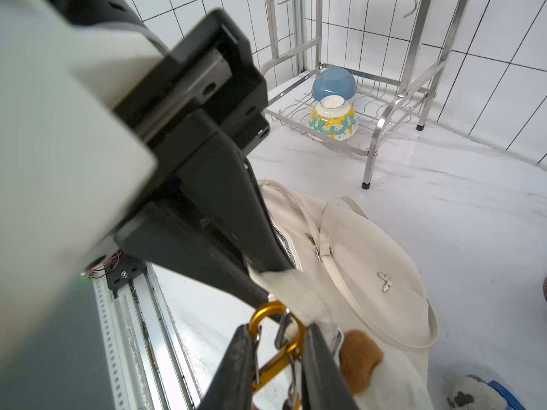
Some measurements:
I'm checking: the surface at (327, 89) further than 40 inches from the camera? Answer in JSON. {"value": false}
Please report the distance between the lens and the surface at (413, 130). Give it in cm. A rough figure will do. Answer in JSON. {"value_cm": 55}
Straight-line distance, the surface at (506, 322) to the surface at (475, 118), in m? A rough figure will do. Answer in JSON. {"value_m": 0.42}
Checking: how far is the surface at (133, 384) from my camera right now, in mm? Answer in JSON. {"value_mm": 340}
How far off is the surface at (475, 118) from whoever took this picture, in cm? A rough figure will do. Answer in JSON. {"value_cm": 51}
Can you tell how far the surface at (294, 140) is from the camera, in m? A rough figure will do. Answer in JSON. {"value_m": 0.60}
